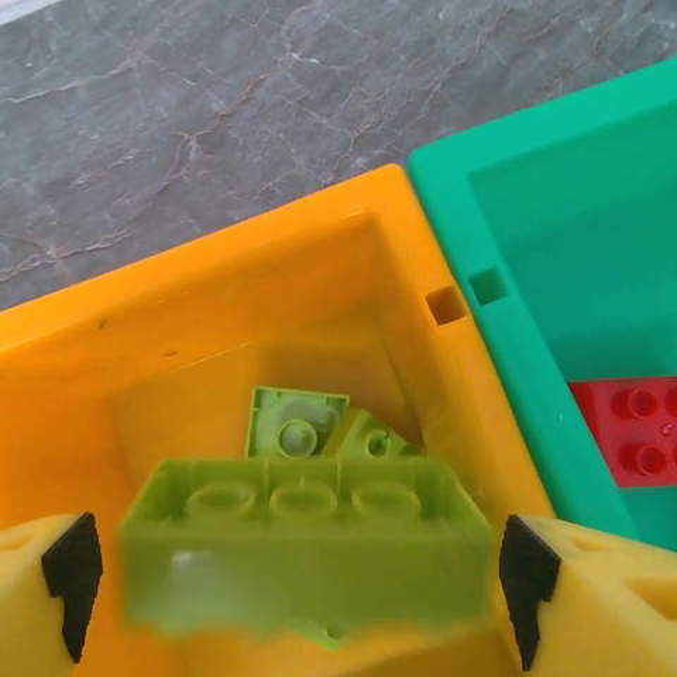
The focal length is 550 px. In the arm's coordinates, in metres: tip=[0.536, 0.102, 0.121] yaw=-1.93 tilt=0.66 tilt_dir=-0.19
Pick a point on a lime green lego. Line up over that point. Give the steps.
Lime green lego: at (306, 545)
Going straight down, the gripper lands at: (303, 538)
Gap right in the picture ≈ 0.001 m
Gap up in the picture ≈ -0.002 m
Picture right, in the arm's axes = (cos(yaw), sin(yaw)) = (cos(-1.93), sin(-1.93)) = (-0.352, -0.936)
Picture up, in the arm's axes = (-sin(yaw), cos(yaw)) = (0.936, -0.352)
Move = gap right · picture right + gap up · picture up = 0.001 · (-0.352, -0.936) + (-0.002) · (0.936, -0.352) = (-0.002, 0.000) m
Goal = tip + move = (0.536, 0.102) + (-0.002, 0.000) = (0.534, 0.102) m
Distance to move = √((-0.002)² + 0.000²) = 0.002 m
Already lined up (within 0.02 m)? 0.002 < 0.02, so yes
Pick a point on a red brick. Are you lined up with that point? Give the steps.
Red brick: at (653, 423)
Going straight down, the gripper lands at: (303, 538)
Gap right in the picture ≈ 0.095 m
Gap up in the picture ≈ 0.022 m
Picture right, in the arm's axes = (cos(yaw), sin(yaw)) = (cos(-1.93), sin(-1.93)) = (-0.352, -0.936)
Picture up, in the arm's axes = (-sin(yaw), cos(yaw)) = (0.936, -0.352)
Move = gap right · picture right + gap up · picture up = 0.095 · (-0.352, -0.936) + 0.022 · (0.936, -0.352) = (-0.013, -0.097) m
Goal = tip + move = (0.536, 0.102) + (-0.013, -0.097) = (0.523, 0.005) m
Distance to move = √((-0.013)² + (-0.097)²) = 0.098 m
Lined up (within 0.02 m)? 0.098 ≥ 0.02, so no
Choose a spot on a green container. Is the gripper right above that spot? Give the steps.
Green container: at (576, 143)
Going straight down, the gripper lands at: (303, 538)
Gap right in the picture ≈ 0.061 m
Gap up in the picture ≈ 0.083 m
Picture right, in the arm's axes = (cos(yaw), sin(yaw)) = (cos(-1.93), sin(-1.93)) = (-0.352, -0.936)
Picture up, in the arm's axes = (-sin(yaw), cos(yaw)) = (0.936, -0.352)
Move = gap right · picture right + gap up · picture up = 0.061 · (-0.352, -0.936) + 0.083 · (0.936, -0.352) = (0.056, -0.086) m
Goal = tip + move = (0.536, 0.102) + (0.056, -0.086) = (0.592, 0.016) m
Distance to move = √(0.056² + (-0.086)²) = 0.103 m
Lined up (within 0.02 m)? 0.103 ≥ 0.02, so no
